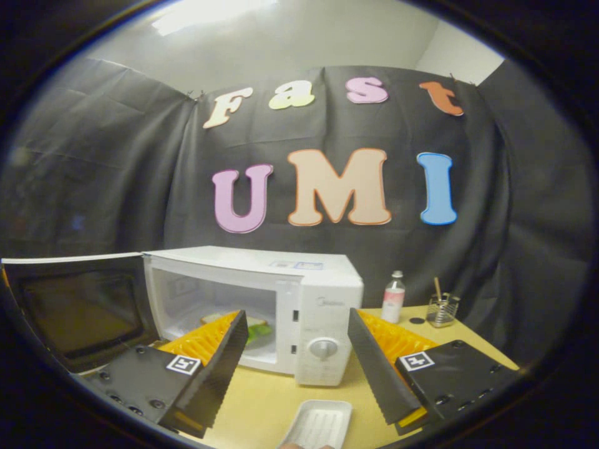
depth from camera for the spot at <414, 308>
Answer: Depth: 58.4 cm.
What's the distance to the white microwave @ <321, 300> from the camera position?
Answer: About 22.8 cm from the camera.
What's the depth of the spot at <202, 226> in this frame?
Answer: Close to 80.4 cm.
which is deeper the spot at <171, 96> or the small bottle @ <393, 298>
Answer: The spot at <171, 96>, by depth.
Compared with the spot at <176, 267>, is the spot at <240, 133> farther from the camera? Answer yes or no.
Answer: yes
